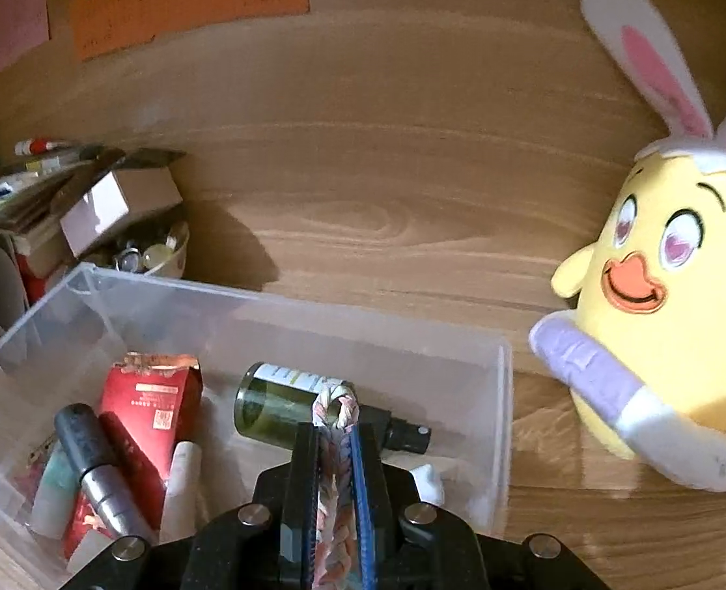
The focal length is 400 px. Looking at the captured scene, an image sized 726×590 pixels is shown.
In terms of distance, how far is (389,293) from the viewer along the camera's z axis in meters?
0.322

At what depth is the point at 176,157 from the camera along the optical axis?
11.14 inches

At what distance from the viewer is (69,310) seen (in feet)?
0.668

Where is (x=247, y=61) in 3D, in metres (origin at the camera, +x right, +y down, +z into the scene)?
(-0.074, -0.162, 0.234)

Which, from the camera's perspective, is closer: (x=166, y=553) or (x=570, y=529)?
(x=166, y=553)

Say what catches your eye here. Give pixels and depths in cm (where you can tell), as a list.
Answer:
- clear plastic bin (499,400)
- dark green bottle (278,407): 18.0 cm
- grey-purple tube (96,465): 14.9 cm
- red box (148,420): 18.4 cm
- yellow chick plush (688,322)
- braided pink-white hair band (330,491)

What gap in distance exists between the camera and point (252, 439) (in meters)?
0.205

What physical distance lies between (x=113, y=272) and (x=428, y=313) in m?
0.234

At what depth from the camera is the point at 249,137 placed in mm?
268

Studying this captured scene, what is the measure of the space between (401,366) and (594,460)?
0.133 metres

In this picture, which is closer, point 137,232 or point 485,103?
point 485,103

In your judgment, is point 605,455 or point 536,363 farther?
point 536,363

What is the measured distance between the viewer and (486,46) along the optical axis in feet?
0.674

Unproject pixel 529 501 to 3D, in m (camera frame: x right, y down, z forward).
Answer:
(0.089, 0.104, 0.177)

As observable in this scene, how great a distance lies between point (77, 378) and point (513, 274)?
0.317 metres

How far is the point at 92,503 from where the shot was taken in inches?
5.52

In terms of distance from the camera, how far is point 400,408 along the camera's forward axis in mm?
209

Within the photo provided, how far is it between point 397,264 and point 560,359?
0.157 m
